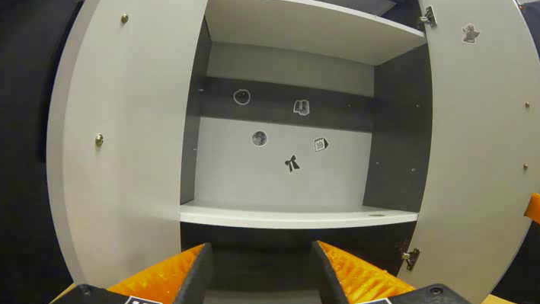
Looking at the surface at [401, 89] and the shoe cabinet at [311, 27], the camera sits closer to the shoe cabinet at [311, 27].
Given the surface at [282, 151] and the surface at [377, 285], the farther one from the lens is the surface at [282, 151].
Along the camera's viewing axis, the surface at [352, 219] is 15.9 inches out.
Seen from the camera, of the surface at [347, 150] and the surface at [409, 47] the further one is the surface at [347, 150].
